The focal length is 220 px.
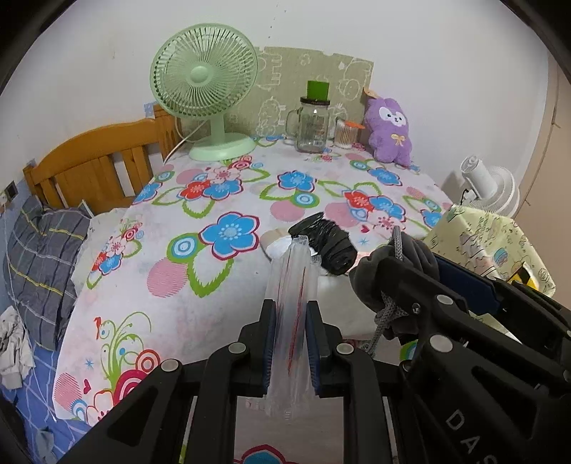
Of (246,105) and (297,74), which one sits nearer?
(297,74)

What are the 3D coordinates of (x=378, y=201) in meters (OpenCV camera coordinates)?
(0.168, -0.090, 0.378)

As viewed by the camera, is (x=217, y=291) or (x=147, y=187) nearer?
(x=217, y=291)

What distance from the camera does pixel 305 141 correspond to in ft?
1.600

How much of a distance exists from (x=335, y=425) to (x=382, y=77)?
0.779 metres

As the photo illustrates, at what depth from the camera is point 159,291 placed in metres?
0.222

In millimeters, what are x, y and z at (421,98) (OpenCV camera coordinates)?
(439, -497, 494)

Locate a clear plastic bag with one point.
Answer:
(293, 286)

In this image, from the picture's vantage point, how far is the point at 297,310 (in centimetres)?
11.5

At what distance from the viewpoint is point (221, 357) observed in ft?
0.233

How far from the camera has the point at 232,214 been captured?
12.78 inches

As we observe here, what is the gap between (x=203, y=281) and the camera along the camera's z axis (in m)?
0.238

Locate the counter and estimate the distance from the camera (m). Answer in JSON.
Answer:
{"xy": [214, 286], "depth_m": 0.235}

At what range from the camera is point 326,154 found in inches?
20.39

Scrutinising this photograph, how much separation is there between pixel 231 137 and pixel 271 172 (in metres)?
0.207

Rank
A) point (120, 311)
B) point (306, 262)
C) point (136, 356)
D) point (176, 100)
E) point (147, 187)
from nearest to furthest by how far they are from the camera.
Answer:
1. point (306, 262)
2. point (136, 356)
3. point (120, 311)
4. point (176, 100)
5. point (147, 187)

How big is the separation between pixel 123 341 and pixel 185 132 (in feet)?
2.026

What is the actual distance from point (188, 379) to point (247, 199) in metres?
0.318

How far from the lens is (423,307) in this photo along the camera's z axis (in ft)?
0.240
